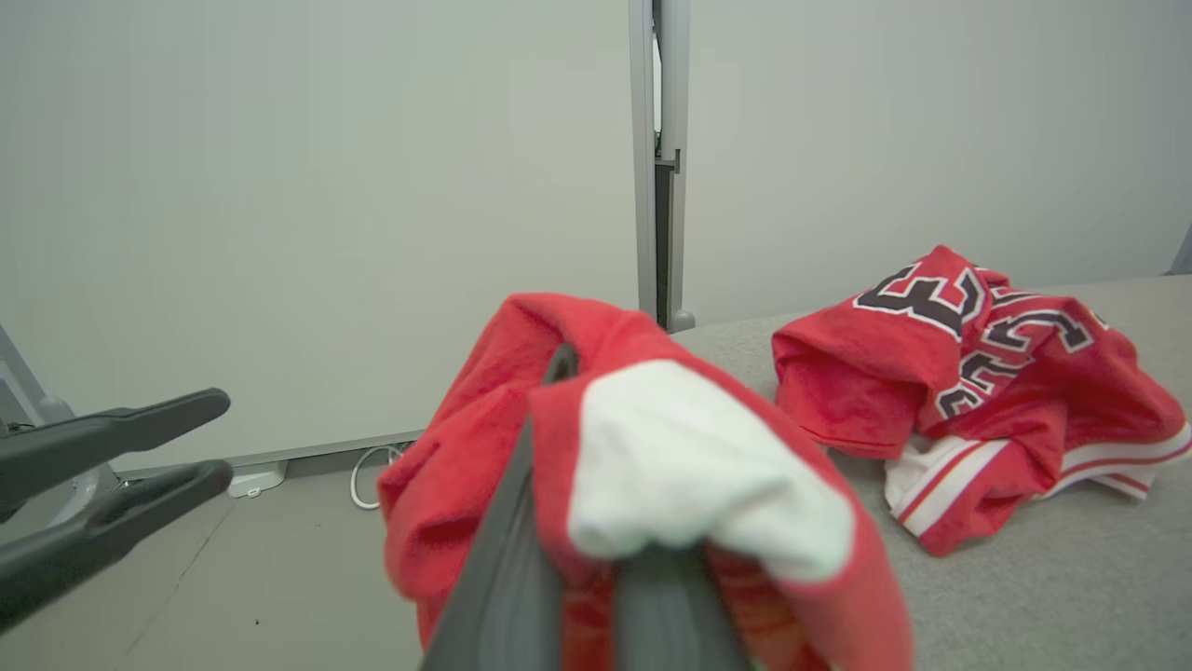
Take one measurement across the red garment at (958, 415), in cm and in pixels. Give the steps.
True size ≈ 13.5 cm
Edge pixels: (886, 491), (1072, 298)
Apparent size = √((1072 − 886)² + (491 − 298)²) = 268 px
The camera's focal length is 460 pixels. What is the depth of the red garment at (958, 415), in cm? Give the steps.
Distance from the camera = focal length × true size ÷ apparent size = 460 × 13.5 ÷ 268 = 23.2 cm
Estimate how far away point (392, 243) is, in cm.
66.2
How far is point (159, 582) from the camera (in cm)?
65.4
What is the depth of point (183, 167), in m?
0.577
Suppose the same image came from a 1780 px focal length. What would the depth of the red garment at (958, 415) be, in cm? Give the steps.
Distance from the camera = focal length × true size ÷ apparent size = 1780 × 13.5 ÷ 268 = 89.7 cm
